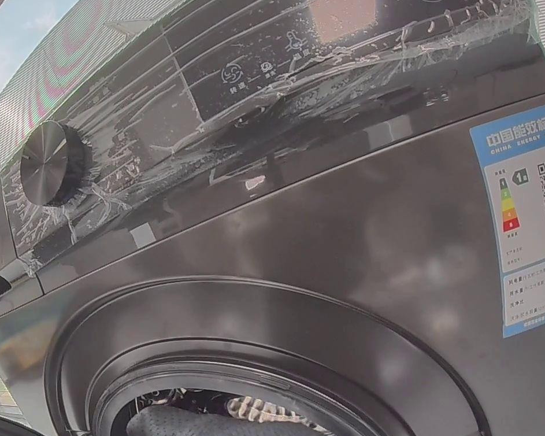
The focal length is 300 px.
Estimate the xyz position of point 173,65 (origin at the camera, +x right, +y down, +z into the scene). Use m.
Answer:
(-0.048, -0.085, 0.154)

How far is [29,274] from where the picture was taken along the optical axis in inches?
7.44

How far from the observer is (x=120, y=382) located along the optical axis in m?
0.205

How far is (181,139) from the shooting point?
0.500ft

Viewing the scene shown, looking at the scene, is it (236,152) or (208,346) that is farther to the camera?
(208,346)

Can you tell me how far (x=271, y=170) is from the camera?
156 millimetres

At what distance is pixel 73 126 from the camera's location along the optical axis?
0.551 feet

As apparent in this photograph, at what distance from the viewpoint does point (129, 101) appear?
0.159 metres

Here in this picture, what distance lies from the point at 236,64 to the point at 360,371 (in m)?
0.185

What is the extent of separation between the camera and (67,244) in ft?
0.584

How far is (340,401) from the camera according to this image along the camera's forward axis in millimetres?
181

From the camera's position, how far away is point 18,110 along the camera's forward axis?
3.042ft

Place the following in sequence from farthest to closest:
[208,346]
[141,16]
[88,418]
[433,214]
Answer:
1. [141,16]
2. [88,418]
3. [208,346]
4. [433,214]

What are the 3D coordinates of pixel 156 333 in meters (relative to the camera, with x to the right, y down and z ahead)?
(-0.081, 0.083, 0.194)

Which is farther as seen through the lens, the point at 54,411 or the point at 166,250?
the point at 54,411

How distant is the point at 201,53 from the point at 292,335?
16.6 cm

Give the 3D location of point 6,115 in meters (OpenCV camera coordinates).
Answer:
(-1.066, -0.515, 0.944)

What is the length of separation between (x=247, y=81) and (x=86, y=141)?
10.5 centimetres

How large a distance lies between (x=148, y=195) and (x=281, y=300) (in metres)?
0.098

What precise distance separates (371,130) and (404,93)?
2.3 centimetres

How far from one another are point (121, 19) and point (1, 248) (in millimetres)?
934

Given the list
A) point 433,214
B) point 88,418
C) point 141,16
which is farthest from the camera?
point 141,16
